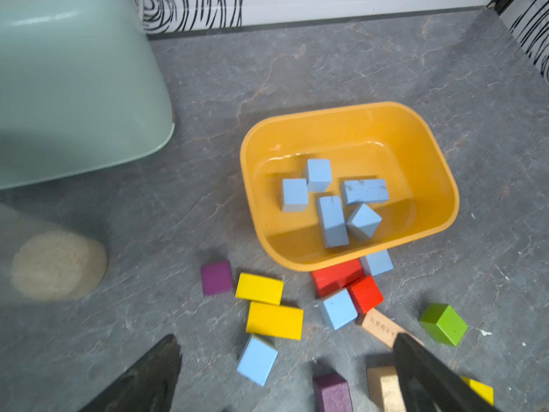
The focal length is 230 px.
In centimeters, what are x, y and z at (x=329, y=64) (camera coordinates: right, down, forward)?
(9.5, -22.5, 38.9)

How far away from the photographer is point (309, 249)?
285 mm

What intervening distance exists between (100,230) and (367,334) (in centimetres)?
32.6

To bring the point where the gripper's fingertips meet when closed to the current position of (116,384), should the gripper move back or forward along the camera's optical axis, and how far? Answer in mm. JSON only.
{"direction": "back", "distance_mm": 27}

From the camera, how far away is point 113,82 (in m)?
0.199

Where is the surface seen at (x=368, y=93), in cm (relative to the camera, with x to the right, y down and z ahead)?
(15.9, -17.7, 38.1)

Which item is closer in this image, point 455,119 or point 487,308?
point 487,308

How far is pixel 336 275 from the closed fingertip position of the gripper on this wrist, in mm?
188

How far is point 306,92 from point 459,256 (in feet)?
1.048

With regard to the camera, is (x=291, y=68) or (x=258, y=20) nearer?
(x=291, y=68)

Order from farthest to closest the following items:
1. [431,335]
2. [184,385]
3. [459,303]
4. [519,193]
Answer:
[519,193] > [459,303] > [431,335] > [184,385]

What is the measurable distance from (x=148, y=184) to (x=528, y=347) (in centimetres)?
52.5

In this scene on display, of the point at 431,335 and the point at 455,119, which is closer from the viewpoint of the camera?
the point at 431,335

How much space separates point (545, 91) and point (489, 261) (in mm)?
400

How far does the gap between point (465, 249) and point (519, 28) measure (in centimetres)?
58.1

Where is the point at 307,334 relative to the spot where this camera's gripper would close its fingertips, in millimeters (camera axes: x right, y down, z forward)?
(34, 85, 164)

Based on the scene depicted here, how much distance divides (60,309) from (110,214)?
0.321 ft

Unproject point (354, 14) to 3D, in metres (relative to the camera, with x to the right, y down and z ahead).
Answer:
(0.163, -0.362, 0.459)

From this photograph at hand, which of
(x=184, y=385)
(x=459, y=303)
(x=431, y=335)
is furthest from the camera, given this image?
(x=459, y=303)

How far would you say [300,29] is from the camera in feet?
1.334

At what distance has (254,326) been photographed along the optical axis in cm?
24.3

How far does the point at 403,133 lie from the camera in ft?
1.030

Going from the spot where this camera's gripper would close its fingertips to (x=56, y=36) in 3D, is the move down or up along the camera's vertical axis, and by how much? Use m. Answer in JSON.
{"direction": "up", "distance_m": 0.156}

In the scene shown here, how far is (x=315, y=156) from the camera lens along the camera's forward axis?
324 millimetres

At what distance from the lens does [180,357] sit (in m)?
0.097

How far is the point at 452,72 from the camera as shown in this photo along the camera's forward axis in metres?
0.423

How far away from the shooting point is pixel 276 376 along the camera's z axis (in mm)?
243
